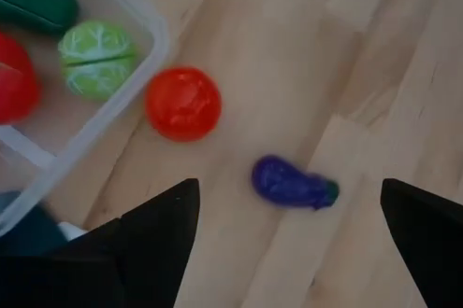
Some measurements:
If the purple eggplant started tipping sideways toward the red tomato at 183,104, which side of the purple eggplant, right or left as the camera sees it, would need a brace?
left
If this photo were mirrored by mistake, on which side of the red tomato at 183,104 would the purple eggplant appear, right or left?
left
